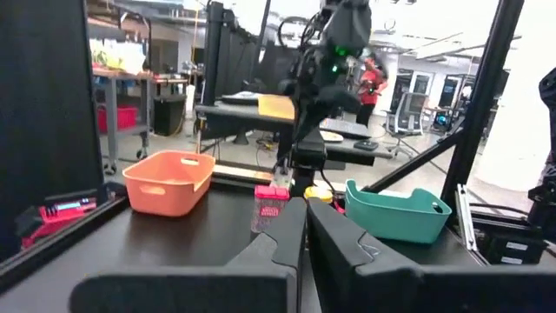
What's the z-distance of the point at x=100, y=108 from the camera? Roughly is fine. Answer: 107 in from the camera.
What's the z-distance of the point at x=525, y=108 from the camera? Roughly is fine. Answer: 126 in from the camera.
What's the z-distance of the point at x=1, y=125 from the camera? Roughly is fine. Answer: 49 in from the camera.
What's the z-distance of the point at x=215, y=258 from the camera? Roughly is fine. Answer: 18 in from the camera.
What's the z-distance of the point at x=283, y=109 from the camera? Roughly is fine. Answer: 44 in from the camera.
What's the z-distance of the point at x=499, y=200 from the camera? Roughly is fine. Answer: 124 in from the camera.
